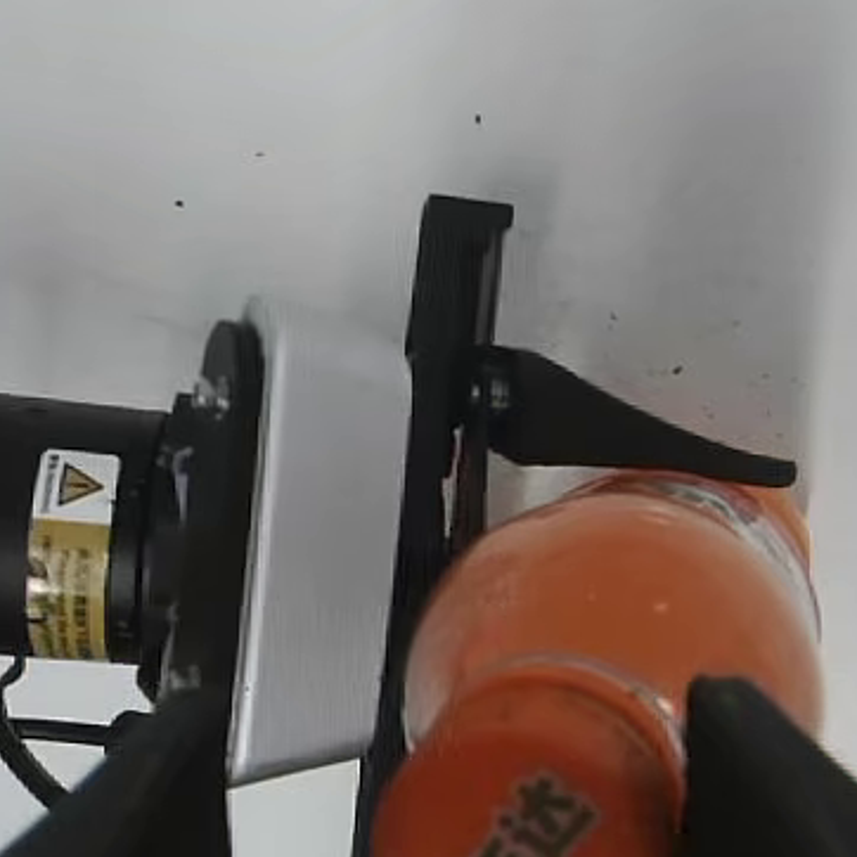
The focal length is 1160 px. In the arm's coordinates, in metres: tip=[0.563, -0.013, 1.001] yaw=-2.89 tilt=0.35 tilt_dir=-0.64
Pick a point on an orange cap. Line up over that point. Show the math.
Orange cap: at (529, 817)
Where the gripper would land: (458, 770)
Error right in the picture ≈ 0.008 m
Error up in the picture ≈ -0.001 m
Picture right, in the arm's axes = (cos(yaw), sin(yaw)) = (cos(-2.89), sin(-2.89)) = (-0.969, -0.249)
Picture up, in the arm's axes = (-sin(yaw), cos(yaw)) = (0.249, -0.969)
Move = error right × picture right + error up × picture up = 0.008 × (-0.969, -0.249) + (-0.001) × (0.249, -0.969) = (-0.008, -0.001) m
Target = tip + move = (0.563, -0.013) + (-0.008, -0.001) = (0.555, -0.014) m
Distance to move = √((-0.008)² + (-0.001)²) = 0.008 m
Lined up before moving (within 0.02 m)? 0.008 < 0.02, so yes
